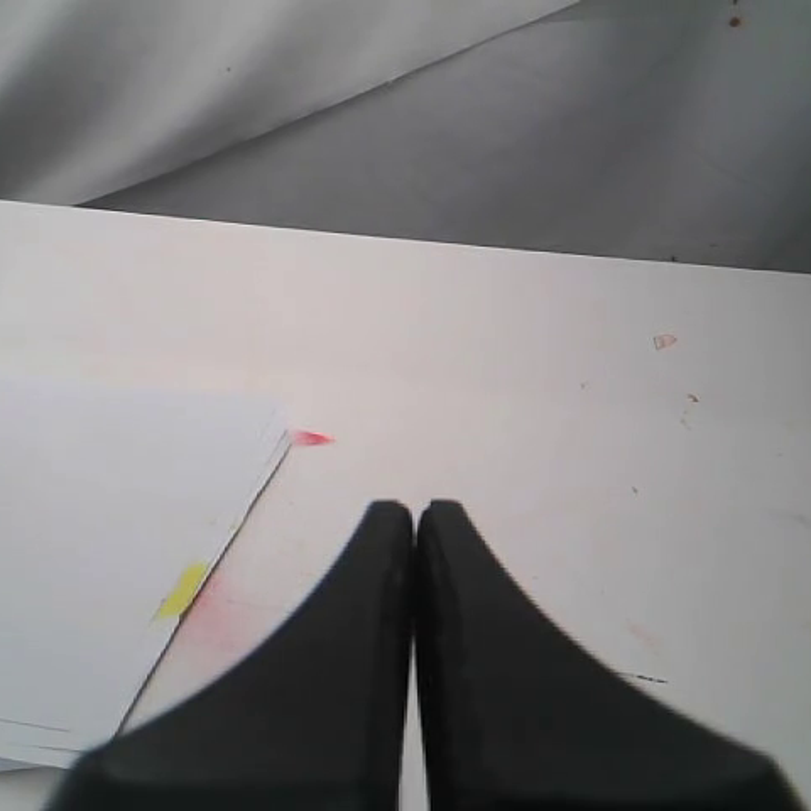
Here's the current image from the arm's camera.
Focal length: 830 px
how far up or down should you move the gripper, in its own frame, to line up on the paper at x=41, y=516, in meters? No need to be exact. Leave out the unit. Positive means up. -0.13
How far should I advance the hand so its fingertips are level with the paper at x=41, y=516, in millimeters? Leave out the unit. 252
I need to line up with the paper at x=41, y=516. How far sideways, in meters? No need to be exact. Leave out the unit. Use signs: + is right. -0.17
